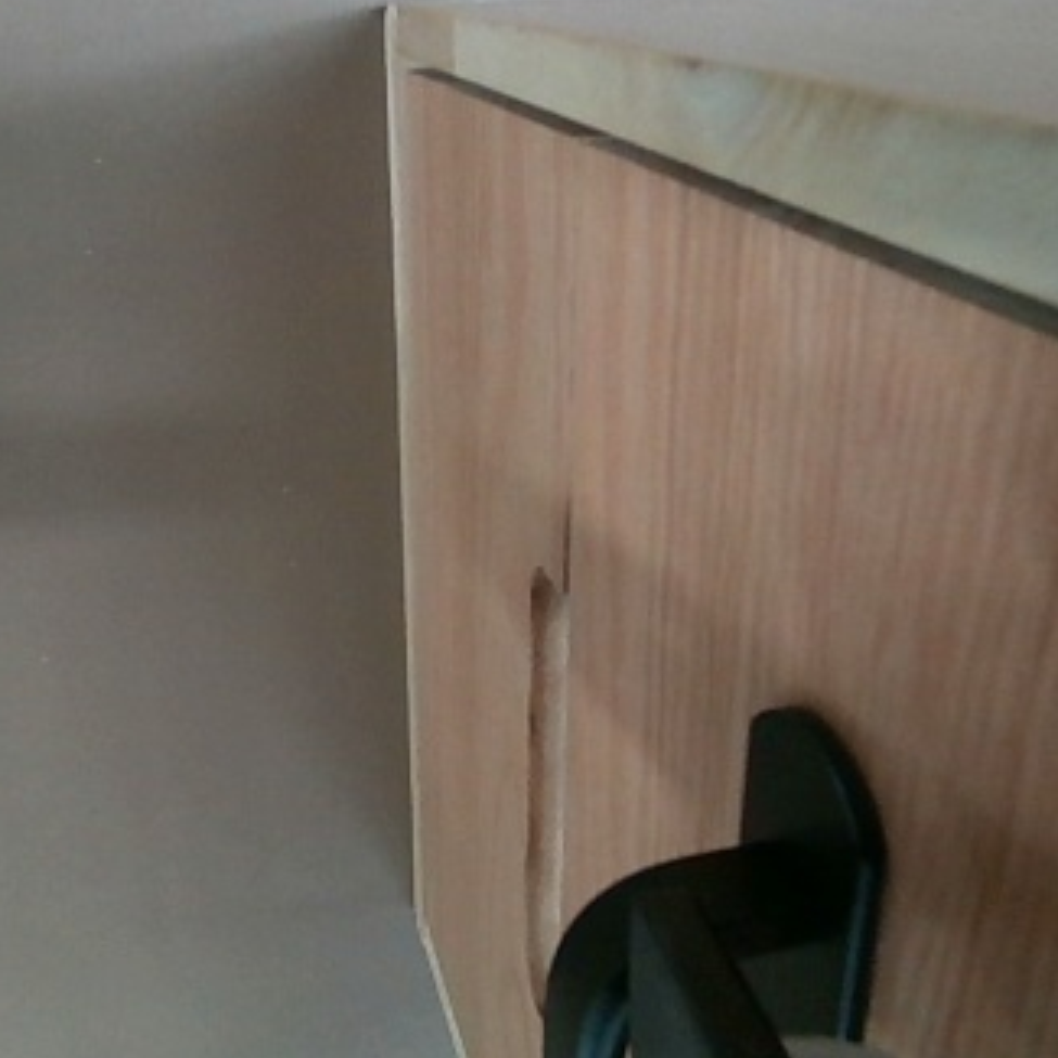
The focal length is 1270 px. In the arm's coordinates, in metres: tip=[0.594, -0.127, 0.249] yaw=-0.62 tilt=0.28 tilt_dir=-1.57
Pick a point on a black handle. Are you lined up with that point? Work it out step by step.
Black handle: at (799, 799)
Going straight down, the gripper lands at: (168, 329)
Gap right in the picture ~ 0.067 m
Gap up in the picture ~ 0.011 m (measured in the arm's xy plane; from this camera angle, the point appears below the landing spot)
Picture right, in the arm's axes = (cos(yaw), sin(yaw)) = (cos(-0.62), sin(-0.62)) = (0.814, -0.581)
Picture up, in the arm's axes = (-sin(yaw), cos(yaw)) = (0.581, 0.814)
Move = gap right * picture right + gap up * picture up = 0.067 * (0.814, -0.581) + 0.011 * (0.581, 0.814) = (0.061, -0.030) m
Goal = tip + move = (0.594, -0.127) + (0.061, -0.030) = (0.655, -0.157) m
Distance to move = sqrt(0.061**2 + (-0.030)**2) = 0.068 m
Lined up (within 0.02 m)? 0.068 >= 0.02, so no
